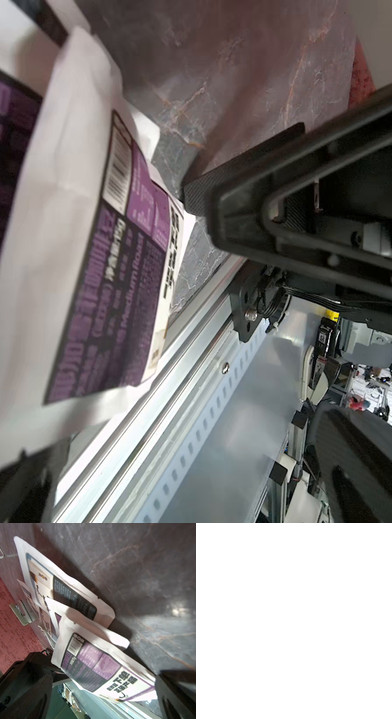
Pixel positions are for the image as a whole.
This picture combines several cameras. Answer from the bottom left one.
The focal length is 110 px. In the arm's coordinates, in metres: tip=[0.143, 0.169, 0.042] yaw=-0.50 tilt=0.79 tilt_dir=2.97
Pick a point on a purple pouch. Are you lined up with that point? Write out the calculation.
Purple pouch: at (96, 669)
Going straight down, the gripper lands at: (113, 669)
Error right in the image ≈ -0.015 m
Error up in the image ≈ -0.008 m
Image right, in the arm's axes = (cos(yaw), sin(yaw)) = (cos(-0.50), sin(-0.50)) = (0.878, -0.479)
Image up, in the arm's axes = (-sin(yaw), cos(yaw)) = (0.479, 0.878)
Move = error right × image right + error up × image up = -0.015 × (0.878, -0.479) + (-0.008) × (0.479, 0.878) = (-0.017, 0.000) m
New position = tip + move = (0.143, 0.169) + (-0.017, 0.000) = (0.126, 0.169) m
Distance to move = √((-0.017)² + 0.000²) = 0.017 m
Lined up (within 0.02 m)? 0.017 < 0.02, so yes
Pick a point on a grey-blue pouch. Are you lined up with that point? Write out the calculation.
Grey-blue pouch: at (65, 591)
Going straight down, the gripper lands at: (113, 669)
Error right in the image ≈ -0.072 m
Error up in the image ≈ 0.048 m
Image right, in the arm's axes = (cos(yaw), sin(yaw)) = (cos(-0.50), sin(-0.50)) = (0.878, -0.479)
Image up, in the arm's axes = (-sin(yaw), cos(yaw)) = (0.479, 0.878)
Move = error right × image right + error up × image up = -0.072 × (0.878, -0.479) + 0.048 × (0.479, 0.878) = (-0.040, 0.077) m
New position = tip + move = (0.143, 0.169) + (-0.040, 0.077) = (0.103, 0.246) m
Distance to move = √((-0.040)² + 0.077²) = 0.087 m
Lined up (within 0.02 m)? 0.087 ≥ 0.02, so no
